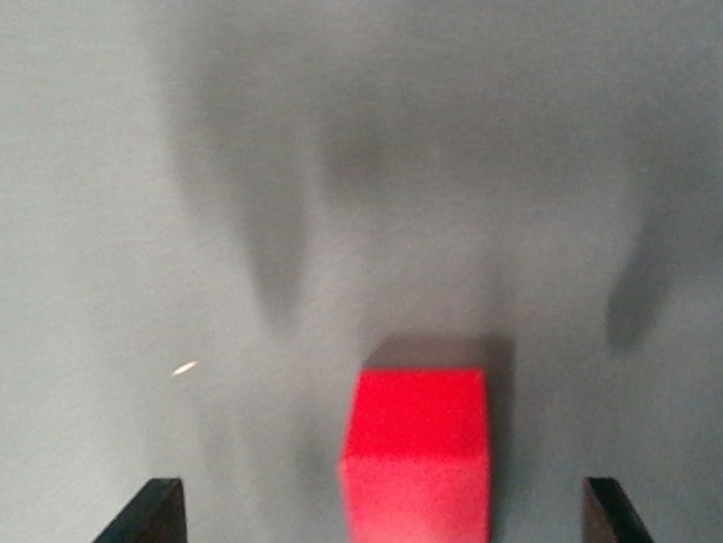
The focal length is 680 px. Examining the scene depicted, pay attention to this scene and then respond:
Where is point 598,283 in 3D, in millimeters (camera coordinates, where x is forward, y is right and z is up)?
(160, 57, -3)

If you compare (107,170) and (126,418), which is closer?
(107,170)

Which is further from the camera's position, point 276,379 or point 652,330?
point 276,379

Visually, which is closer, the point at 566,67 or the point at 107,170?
the point at 566,67

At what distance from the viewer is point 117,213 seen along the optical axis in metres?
0.167

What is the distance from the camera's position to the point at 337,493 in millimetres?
203

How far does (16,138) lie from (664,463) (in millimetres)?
186

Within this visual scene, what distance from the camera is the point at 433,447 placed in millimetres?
149

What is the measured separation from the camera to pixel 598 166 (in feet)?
0.479

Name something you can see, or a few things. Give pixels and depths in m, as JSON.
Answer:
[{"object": "red cube", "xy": [414, 463], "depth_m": 0.147}]

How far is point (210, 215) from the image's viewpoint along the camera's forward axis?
0.539 ft

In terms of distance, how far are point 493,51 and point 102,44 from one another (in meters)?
0.083

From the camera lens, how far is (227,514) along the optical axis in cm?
21.3

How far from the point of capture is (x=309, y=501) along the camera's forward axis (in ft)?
0.676

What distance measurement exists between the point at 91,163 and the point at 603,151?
0.383ft

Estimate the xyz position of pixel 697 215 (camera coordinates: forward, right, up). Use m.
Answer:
(0.148, 0.077, 0.013)

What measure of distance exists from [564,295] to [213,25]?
0.101 meters

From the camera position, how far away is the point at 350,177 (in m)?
0.155
